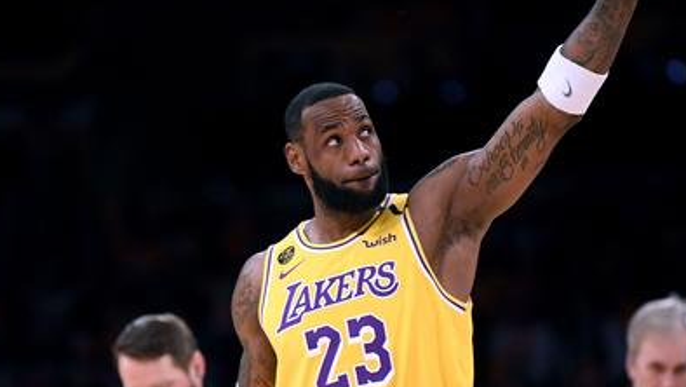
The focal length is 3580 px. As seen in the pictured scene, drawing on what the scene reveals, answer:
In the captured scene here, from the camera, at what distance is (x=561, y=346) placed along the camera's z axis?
77.6ft

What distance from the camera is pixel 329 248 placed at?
9.67m

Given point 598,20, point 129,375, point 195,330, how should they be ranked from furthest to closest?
point 195,330
point 129,375
point 598,20

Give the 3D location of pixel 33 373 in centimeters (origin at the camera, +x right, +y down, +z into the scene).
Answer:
(-228, 133, 2637)

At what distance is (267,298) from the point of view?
9.82m

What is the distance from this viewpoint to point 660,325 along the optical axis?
40.3ft

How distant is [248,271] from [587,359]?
12.9m

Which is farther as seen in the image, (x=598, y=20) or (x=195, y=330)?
(x=195, y=330)

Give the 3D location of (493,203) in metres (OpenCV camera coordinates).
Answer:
(0.39, 0.02, 9.24)

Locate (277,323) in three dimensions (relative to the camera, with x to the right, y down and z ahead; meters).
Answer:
(-0.18, 0.35, 9.65)

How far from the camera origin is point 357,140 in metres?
9.56

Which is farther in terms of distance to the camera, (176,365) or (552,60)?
(176,365)

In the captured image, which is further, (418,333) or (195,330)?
(195,330)

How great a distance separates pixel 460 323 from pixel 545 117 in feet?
2.09

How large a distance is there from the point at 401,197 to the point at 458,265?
460 mm

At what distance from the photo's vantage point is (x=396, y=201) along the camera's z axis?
9695mm

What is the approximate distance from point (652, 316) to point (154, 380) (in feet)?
5.71

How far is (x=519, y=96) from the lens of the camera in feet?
79.7

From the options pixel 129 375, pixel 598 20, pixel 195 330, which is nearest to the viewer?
pixel 598 20

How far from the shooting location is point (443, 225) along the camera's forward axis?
9.38 metres

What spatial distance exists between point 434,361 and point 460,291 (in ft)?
0.71

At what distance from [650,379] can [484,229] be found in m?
2.98

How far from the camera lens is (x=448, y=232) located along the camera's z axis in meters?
9.37
